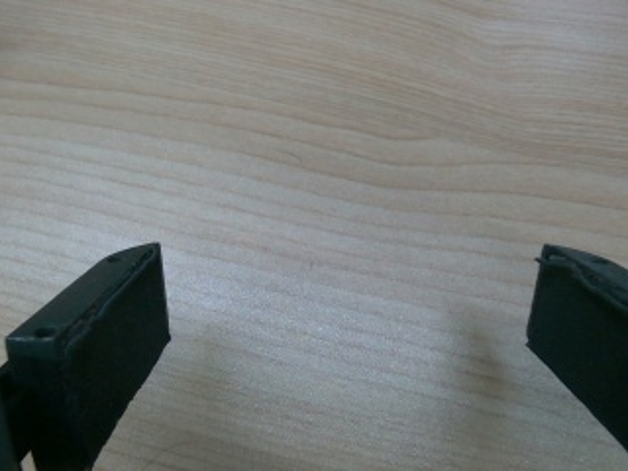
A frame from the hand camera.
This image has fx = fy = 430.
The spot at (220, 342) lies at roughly 11.3 centimetres from the camera.
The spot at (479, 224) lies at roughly 12.7 centimetres from the camera.
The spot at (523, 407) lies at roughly 10.6 centimetres from the camera.
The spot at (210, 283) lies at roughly 12.0 centimetres from the camera.
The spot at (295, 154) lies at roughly 13.8 centimetres from the camera.
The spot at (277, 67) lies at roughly 15.3 centimetres from the camera.
